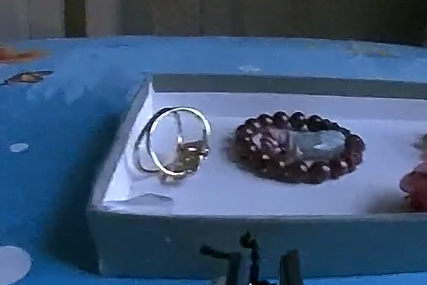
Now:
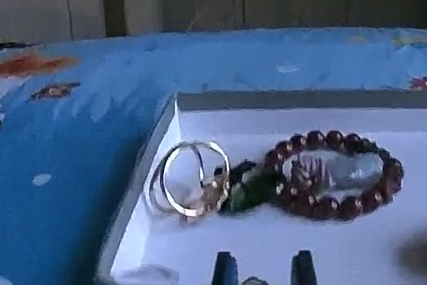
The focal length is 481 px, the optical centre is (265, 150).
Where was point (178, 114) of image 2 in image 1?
[152, 93]
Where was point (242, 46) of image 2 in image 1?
[206, 48]
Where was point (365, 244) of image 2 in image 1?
[334, 199]
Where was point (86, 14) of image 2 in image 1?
[46, 24]
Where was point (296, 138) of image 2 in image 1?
[263, 118]
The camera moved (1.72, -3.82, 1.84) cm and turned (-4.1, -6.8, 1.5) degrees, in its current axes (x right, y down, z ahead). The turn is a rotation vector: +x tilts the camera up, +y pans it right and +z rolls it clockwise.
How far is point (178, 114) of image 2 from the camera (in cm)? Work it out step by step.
In image 1: (152, 93)
Lens distortion: small
Corrected for the turn = (152, 93) rotated by (4.1, 6.8, -1.5) degrees = (208, 61)
Shift in y = 61 - 114 = -53 px
Pixels from centre = 61 - 150 = -89 px
Depth = (focal length × move down - pixels from centre × move ahead) / shift = (481 × (-3.82) - (-89) × 1.84) / (-53) = (-1837.42 - (-163.76)) / (-53) = -1673.66 / (-53) = 31.6 cm
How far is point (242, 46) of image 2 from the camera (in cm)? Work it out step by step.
In image 1: (206, 48)
Lens distortion: small
Corrected for the turn = (206, 48) rotated by (4.1, 6.8, -1.5) degrees = (260, 13)
Shift in y = 13 - 46 = -33 px
Pixels from centre = 13 - 150 = -137 px
Depth = (focal length × move down - pixels from centre × move ahead) / shift = (481 × (-3.82) - (-137) × 1.84) / (-33) = (-1837.42 - (-252.08)) / (-33) = -1585.34 / (-33) = 48.0 cm
